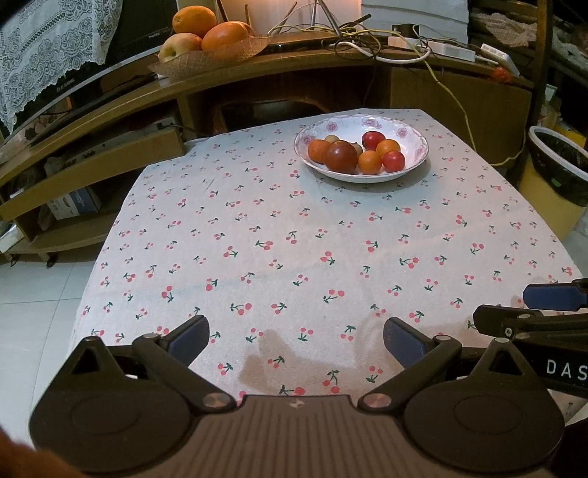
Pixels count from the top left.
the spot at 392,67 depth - 16.4 inches
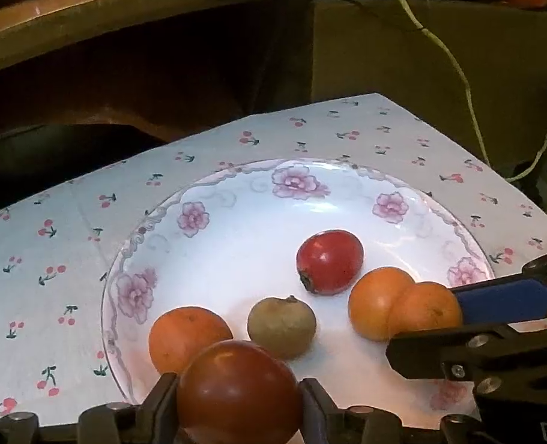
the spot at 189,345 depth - 6.6 inches
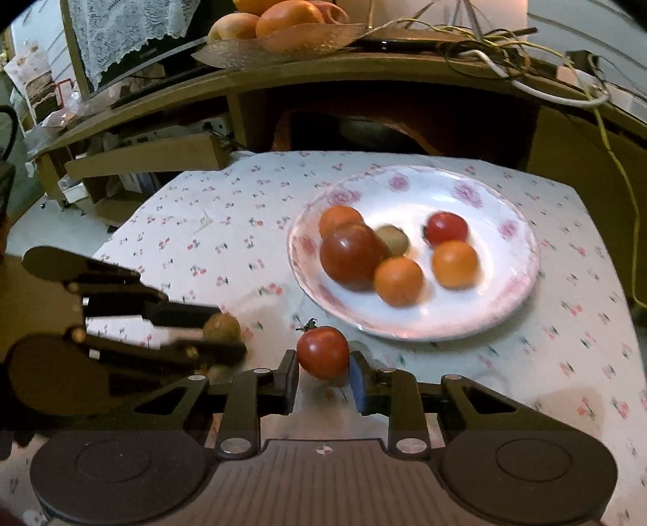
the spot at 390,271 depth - 7.0 inches
